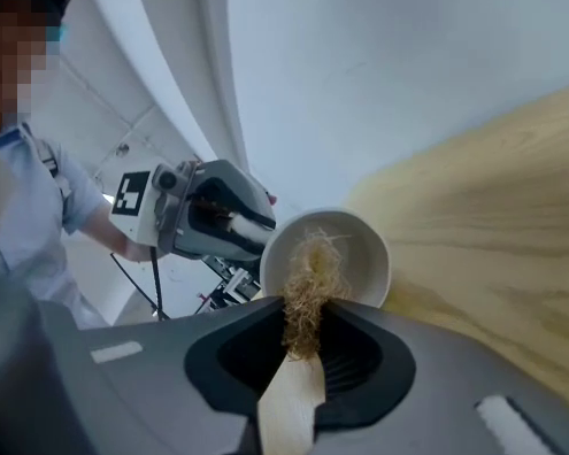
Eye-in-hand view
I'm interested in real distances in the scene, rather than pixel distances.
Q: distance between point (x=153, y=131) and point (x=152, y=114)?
About 326 mm.
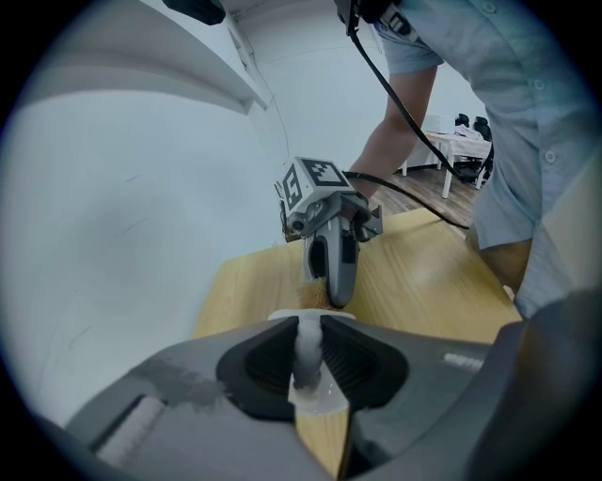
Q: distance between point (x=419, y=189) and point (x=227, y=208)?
About 2227 mm.
